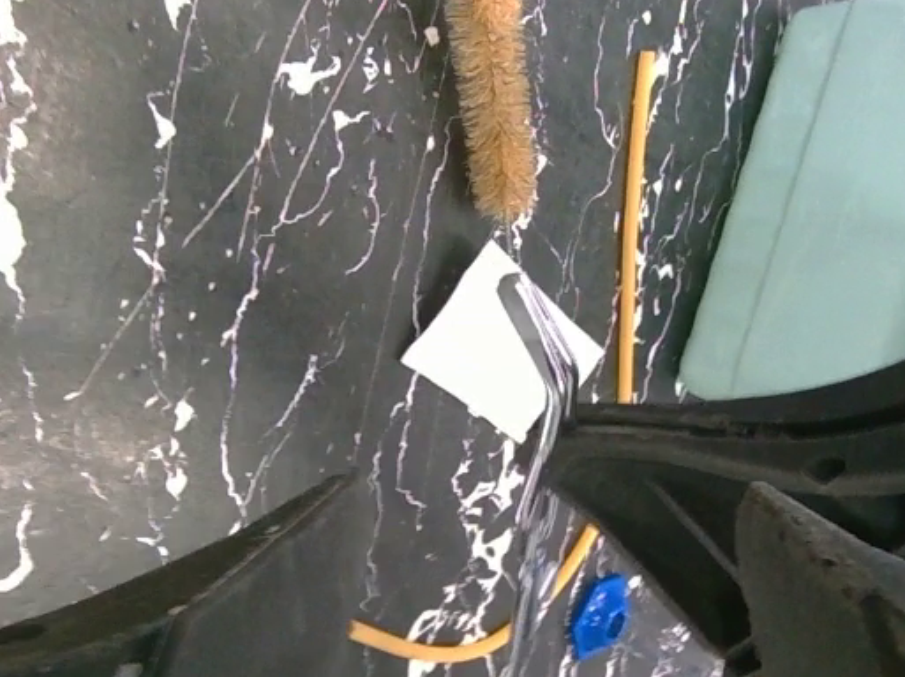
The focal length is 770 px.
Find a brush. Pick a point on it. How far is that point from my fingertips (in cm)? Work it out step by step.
Where the fingertips would meet: pixel (545, 490), depth ≈ 14.9 cm
Brush: pixel (486, 11), depth ≈ 25.0 cm
Ahead = object depth − fingertip depth = 25.0 − 14.9 = 10.1 cm
Right of the fingertips ≈ -2.1 cm
Down from the fingertips ≈ -14.6 cm
Distance = √(ahead² + right² + down²) = √(10.1² + (-2.1)² + (-14.6)²) = 17.9 cm
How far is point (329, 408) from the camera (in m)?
0.274
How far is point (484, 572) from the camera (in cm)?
37.4
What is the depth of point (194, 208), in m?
0.218
